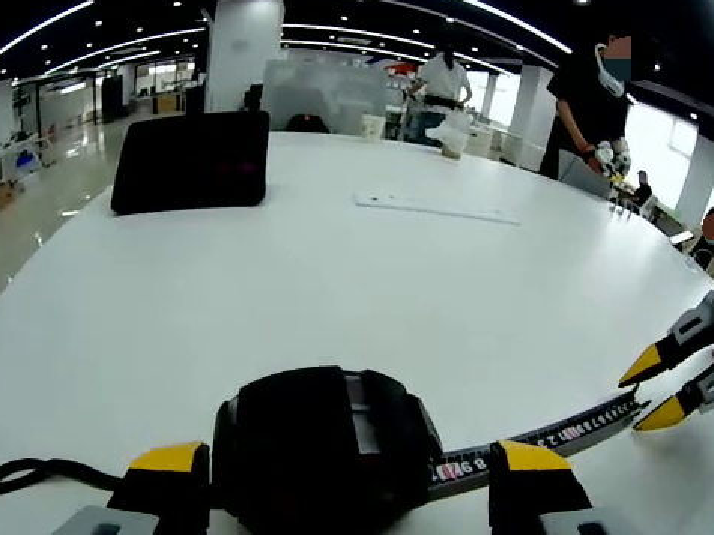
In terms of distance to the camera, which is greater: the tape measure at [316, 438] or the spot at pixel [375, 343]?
the spot at pixel [375, 343]
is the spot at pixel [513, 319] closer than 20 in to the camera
yes
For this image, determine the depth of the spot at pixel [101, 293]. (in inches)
~9.2 in
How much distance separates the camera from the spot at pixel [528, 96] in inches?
~189.6 in
